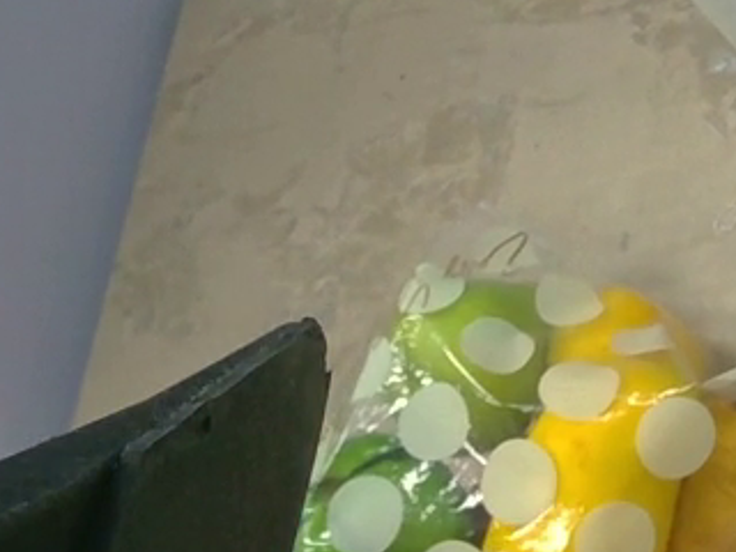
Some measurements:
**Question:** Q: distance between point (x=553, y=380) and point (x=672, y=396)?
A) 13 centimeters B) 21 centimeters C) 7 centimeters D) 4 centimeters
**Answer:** D)

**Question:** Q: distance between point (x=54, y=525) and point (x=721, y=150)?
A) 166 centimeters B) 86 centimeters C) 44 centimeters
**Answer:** C)

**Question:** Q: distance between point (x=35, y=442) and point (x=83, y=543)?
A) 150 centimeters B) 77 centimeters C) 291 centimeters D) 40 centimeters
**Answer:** B)

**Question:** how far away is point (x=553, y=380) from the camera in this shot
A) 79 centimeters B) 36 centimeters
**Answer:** B)

